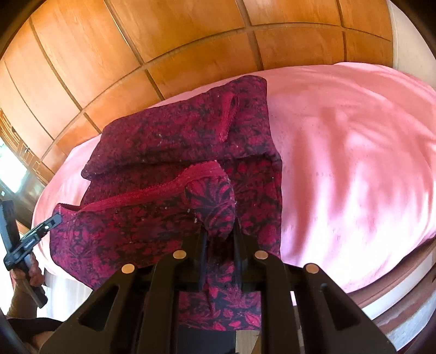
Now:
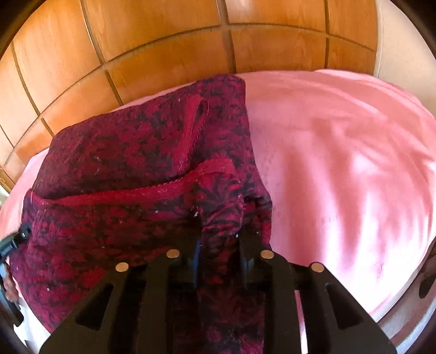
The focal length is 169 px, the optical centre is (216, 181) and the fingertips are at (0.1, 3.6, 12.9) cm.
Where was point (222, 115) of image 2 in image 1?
[248, 105]
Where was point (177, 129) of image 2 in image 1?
[217, 115]
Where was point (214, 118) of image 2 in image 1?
[242, 107]
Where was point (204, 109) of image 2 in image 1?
[235, 102]
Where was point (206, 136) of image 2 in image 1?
[237, 119]
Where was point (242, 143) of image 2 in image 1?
[261, 123]
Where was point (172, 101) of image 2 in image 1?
[213, 97]
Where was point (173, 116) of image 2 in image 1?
[214, 107]
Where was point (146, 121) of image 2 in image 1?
[195, 110]
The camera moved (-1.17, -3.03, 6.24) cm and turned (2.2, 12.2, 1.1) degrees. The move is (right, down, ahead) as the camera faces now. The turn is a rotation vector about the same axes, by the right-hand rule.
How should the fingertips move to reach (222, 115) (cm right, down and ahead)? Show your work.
Same point in image 1: (248, 105)
Lens distortion: too large to triangulate
Estimated depth ~ 15.3 cm
Right of the camera ~ 0.6 cm
Down from the camera ~ -6.4 cm
Offset = (right, down, depth) - fingertips = (0.6, -6.4, 15.3) - (0.1, 3.6, 12.9) = (0.5, -10.0, 2.4) cm
If I closed now, would that point be between the fingertips? no
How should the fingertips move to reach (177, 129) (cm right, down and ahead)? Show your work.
Same point in image 1: (217, 115)
Lens distortion: small
Without the rotation = (217, 115) rotated by (-2.2, -12.2, -1.1) degrees = (180, 121)
Parallax in y = 121 - 129 = -8 px, too small to triangulate
Estimated depth ~ 13.9 cm
Right of the camera ~ -3.4 cm
Down from the camera ~ -4.5 cm
Offset = (right, down, depth) - fingertips = (-3.4, -4.5, 13.9) - (0.1, 3.6, 12.9) = (-3.5, -8.1, 1.0) cm
If I closed now, would that point be between the fingertips? no
